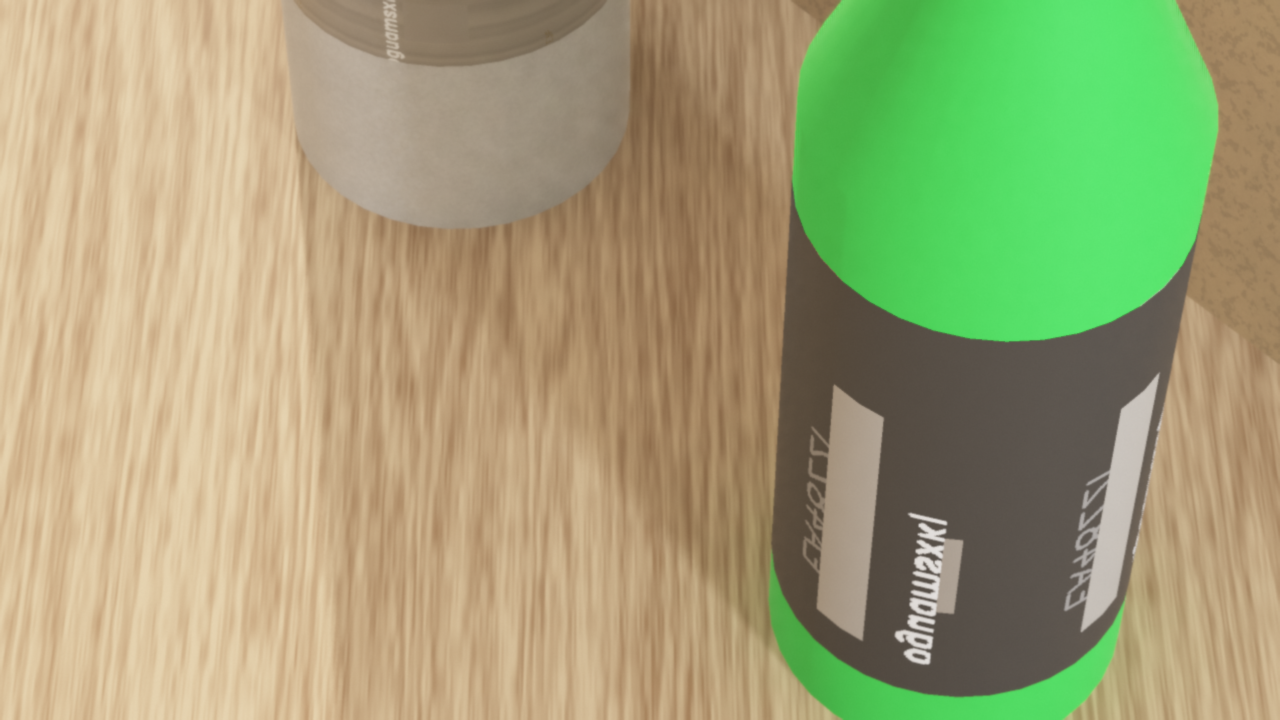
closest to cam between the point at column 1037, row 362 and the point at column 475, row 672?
point at column 1037, row 362

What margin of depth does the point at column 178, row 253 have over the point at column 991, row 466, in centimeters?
11.9

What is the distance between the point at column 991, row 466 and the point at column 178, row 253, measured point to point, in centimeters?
17.7

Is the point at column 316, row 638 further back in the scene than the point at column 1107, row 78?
yes

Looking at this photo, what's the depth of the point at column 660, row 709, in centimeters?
52.1

